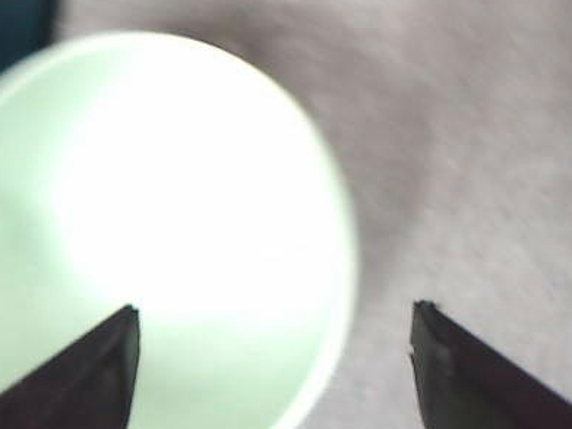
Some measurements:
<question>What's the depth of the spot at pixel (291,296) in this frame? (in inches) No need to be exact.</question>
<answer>The depth is 9 inches.</answer>
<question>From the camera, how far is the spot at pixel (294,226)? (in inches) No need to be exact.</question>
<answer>Close to 9 inches.</answer>
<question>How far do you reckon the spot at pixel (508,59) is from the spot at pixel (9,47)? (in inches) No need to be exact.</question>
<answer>Roughly 7 inches.</answer>
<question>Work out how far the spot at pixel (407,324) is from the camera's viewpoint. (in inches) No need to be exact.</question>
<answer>Maybe 9 inches.</answer>
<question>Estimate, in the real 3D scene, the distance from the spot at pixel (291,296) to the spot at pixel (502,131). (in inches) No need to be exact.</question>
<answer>~4 inches</answer>
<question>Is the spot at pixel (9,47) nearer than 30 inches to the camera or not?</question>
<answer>Yes.</answer>
